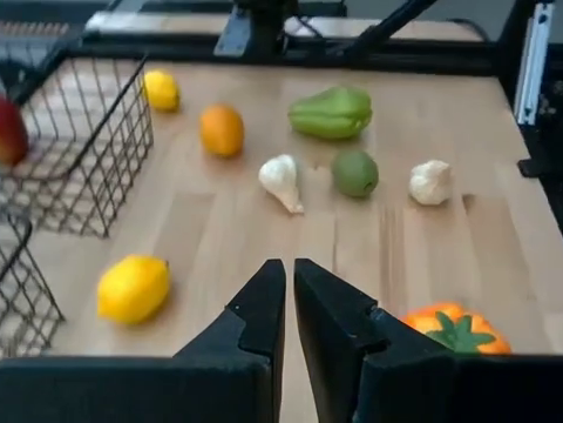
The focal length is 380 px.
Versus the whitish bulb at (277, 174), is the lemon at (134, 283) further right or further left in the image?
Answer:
left
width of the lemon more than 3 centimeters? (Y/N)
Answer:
Y
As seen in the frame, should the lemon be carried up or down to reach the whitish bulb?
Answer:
up
